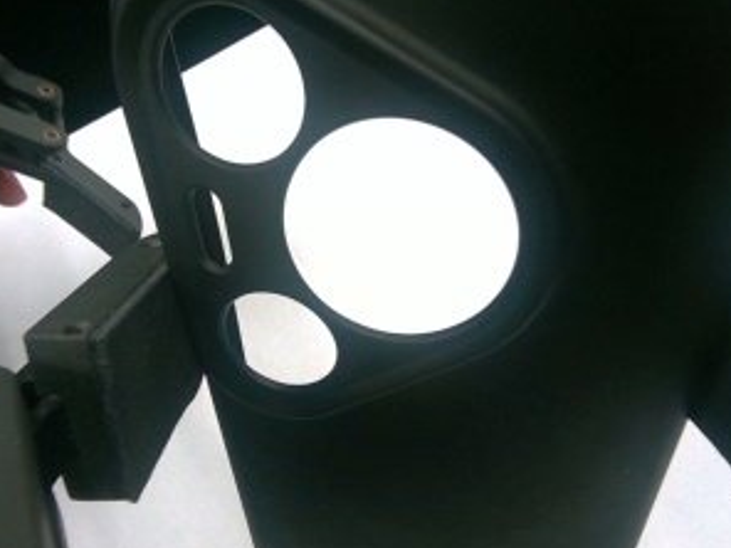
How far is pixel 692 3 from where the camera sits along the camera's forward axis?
0.058 m

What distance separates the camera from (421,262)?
11.60 inches

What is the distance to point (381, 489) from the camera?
0.314 feet

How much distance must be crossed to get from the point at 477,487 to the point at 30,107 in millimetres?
201

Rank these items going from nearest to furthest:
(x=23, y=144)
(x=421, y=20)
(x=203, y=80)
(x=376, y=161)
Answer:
(x=421, y=20)
(x=23, y=144)
(x=376, y=161)
(x=203, y=80)

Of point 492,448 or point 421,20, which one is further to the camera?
point 492,448

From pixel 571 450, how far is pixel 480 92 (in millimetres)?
60

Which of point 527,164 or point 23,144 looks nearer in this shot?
point 527,164

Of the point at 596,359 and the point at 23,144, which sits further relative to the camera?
the point at 23,144

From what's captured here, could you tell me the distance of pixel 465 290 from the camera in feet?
0.908

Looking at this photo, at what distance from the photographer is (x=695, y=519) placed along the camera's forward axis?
191 mm

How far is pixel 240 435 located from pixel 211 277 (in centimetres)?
3.1

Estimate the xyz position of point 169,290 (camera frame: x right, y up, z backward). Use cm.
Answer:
(-3.0, -0.2, -8.4)

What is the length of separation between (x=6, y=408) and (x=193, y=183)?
0.119 ft

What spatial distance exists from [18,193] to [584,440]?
21.8 cm

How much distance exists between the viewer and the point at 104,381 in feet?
0.231

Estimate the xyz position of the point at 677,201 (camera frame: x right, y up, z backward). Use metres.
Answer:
(0.041, 0.009, -0.068)

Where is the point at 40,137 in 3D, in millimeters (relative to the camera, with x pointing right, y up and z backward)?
(-109, 46, -183)

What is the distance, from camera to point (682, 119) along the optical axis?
0.063m

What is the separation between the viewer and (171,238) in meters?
0.081

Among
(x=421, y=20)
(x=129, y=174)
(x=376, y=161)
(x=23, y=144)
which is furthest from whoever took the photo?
(x=129, y=174)

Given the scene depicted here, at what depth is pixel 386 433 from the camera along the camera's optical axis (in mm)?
90

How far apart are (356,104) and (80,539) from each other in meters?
0.258
